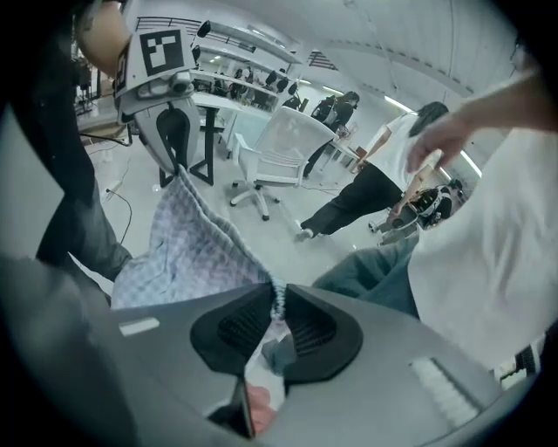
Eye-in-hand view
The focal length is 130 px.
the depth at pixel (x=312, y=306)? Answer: 6.9 cm
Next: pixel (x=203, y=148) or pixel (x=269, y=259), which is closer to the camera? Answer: Pixel (x=269, y=259)
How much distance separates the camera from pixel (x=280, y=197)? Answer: 153.3 cm
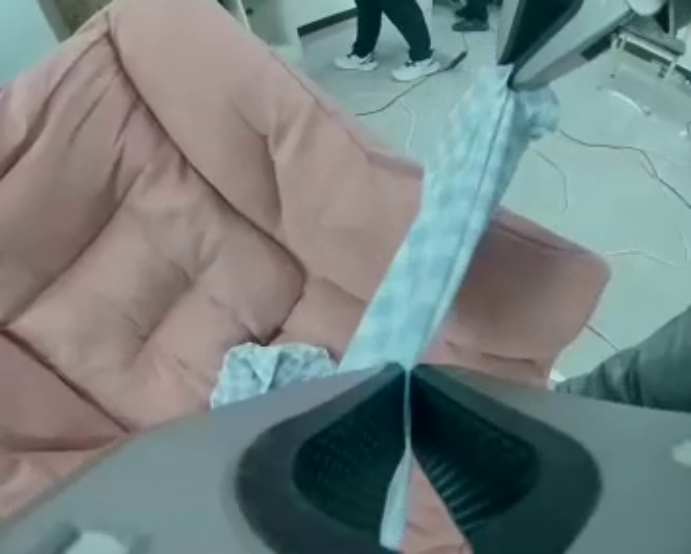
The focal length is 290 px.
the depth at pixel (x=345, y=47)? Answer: 177.5 cm
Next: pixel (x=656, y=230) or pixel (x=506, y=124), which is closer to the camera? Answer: Pixel (x=506, y=124)
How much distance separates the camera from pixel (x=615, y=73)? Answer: 112.5 cm
